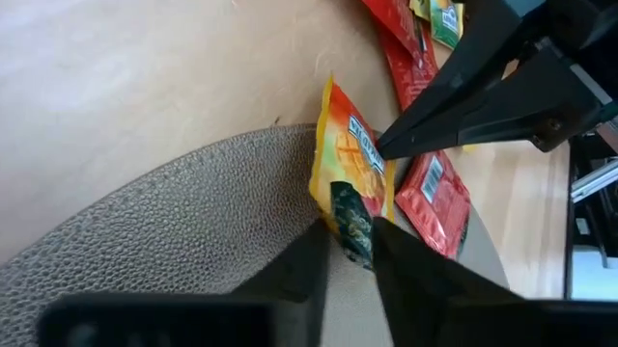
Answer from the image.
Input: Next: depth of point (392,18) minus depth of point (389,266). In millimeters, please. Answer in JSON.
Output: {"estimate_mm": 97}
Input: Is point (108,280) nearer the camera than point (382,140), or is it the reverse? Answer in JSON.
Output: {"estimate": "point (108,280)"}
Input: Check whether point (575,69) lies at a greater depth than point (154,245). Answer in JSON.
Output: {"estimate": true}
